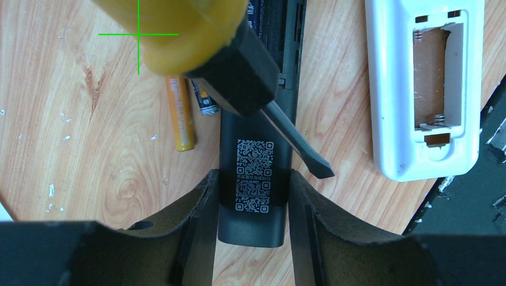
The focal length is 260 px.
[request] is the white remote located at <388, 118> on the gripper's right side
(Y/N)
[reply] Y
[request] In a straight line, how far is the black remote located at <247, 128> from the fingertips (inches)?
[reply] 1.3 inches away.
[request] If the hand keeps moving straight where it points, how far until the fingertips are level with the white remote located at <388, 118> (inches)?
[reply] 0.3 inches ahead.
